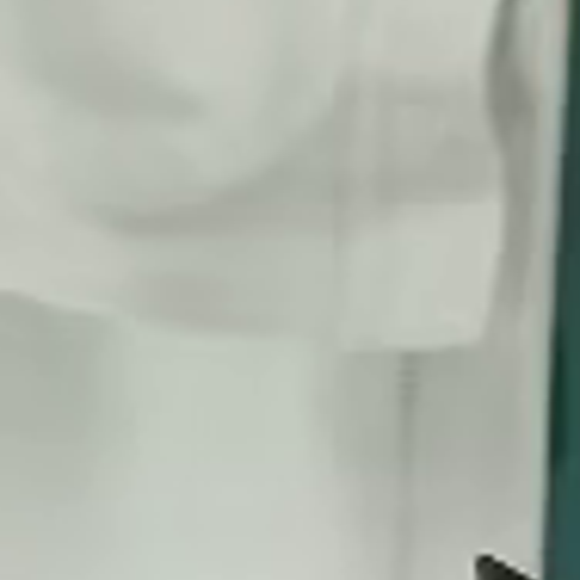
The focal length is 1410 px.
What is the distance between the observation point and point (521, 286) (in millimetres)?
271

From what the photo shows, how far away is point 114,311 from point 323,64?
62 mm

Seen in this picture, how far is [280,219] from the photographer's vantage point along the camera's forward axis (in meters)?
0.27

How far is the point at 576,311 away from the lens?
0.909 feet

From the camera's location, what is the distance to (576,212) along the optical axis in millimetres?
275

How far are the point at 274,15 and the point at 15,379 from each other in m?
0.09

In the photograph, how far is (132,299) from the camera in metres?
0.28

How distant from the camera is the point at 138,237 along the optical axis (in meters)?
0.27

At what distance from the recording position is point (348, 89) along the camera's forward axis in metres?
0.27

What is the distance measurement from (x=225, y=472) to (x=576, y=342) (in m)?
0.07

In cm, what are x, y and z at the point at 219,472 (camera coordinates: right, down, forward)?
(-1.4, 3.6, 28.1)

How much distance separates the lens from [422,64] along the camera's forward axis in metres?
0.27

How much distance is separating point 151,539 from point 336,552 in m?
0.04

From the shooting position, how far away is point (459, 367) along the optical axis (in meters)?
0.28

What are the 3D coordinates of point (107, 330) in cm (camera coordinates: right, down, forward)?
(-3.6, 0.8, 27.7)

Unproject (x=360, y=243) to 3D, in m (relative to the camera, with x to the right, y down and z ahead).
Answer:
(0.013, -0.009, 0.273)

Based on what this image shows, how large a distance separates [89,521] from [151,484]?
15 millimetres
